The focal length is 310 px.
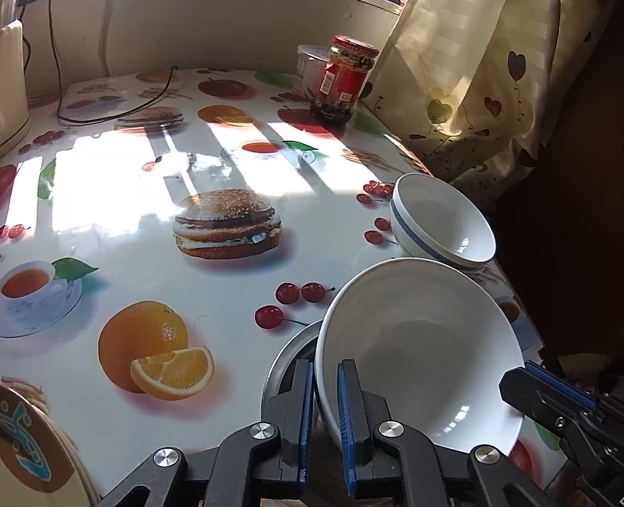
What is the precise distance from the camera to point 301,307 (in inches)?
9.04

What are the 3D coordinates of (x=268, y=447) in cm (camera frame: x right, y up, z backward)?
(-1.2, -5.0, -6.9)

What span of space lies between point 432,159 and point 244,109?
380 mm

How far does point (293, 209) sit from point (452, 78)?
43.5cm

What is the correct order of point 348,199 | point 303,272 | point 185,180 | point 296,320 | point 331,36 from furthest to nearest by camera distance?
1. point 331,36
2. point 348,199
3. point 185,180
4. point 303,272
5. point 296,320

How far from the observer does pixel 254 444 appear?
2.67 inches

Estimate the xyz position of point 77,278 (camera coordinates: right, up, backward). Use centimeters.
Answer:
(-17.8, -1.2, -18.7)

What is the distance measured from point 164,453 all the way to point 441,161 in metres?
0.648

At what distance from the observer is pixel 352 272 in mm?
266

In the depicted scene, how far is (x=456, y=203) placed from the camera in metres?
0.298

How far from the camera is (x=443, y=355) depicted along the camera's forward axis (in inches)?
6.07

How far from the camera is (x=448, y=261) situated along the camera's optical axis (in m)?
0.233

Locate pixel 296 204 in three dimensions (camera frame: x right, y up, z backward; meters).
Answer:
(-0.015, 0.048, -0.302)

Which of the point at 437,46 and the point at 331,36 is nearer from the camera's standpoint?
the point at 437,46

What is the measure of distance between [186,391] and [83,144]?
31.2cm

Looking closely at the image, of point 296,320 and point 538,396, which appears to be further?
point 296,320

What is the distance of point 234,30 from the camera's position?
18.33 inches

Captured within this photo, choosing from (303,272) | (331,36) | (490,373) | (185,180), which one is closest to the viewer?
(490,373)

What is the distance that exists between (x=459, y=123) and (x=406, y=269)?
548 millimetres

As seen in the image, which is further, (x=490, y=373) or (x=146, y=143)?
(x=146, y=143)

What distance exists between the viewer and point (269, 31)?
19.41 inches

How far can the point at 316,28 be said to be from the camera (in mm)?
516

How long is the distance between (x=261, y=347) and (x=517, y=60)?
26.21 inches
